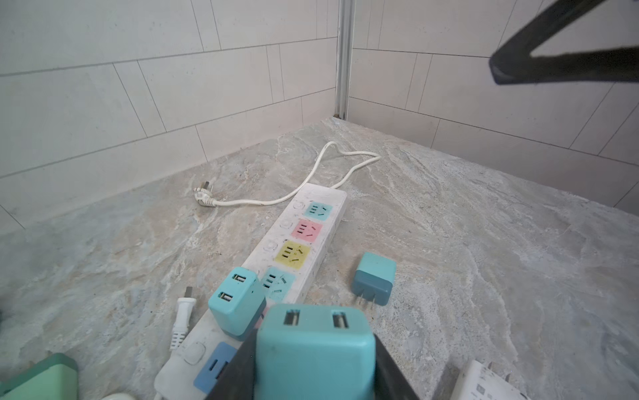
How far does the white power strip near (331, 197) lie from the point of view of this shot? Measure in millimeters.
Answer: Depth: 350 millimeters.
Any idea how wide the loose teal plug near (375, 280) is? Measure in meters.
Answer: Probably around 0.041 meters.
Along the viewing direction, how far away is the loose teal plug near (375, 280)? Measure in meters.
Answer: Its depth is about 0.242 meters.
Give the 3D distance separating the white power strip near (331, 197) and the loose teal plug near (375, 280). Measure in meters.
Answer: My estimate is 0.145 meters.
